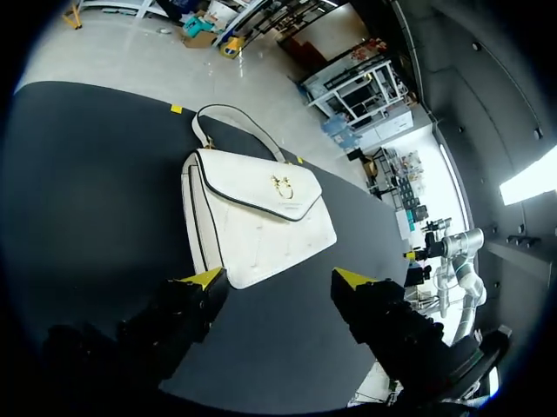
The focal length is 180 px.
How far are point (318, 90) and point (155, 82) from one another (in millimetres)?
3091

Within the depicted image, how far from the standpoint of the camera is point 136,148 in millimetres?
154

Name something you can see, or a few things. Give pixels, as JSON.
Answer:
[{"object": "bag", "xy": [257, 221]}, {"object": "handle", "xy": [231, 121]}, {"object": "small gold clasp", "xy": [281, 185]}]

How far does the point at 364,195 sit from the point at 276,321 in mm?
704

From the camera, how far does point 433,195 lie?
431.4 cm

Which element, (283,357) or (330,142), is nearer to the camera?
(283,357)

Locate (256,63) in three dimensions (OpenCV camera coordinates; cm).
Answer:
(-35.1, -228.6, 227.2)

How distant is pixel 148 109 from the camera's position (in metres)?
0.173

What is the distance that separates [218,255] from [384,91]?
180.25 inches

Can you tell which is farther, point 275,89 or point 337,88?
point 337,88

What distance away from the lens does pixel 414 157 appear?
485.1cm

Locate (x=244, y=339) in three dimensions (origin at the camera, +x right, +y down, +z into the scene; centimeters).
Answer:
(-4.1, 16.0, 17.8)

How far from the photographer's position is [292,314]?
0.248 m

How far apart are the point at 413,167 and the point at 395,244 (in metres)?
5.482

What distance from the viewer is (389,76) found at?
102.31 inches

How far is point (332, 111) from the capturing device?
3778 millimetres

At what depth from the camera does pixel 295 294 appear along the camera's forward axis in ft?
0.872

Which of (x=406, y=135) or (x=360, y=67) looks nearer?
(x=360, y=67)
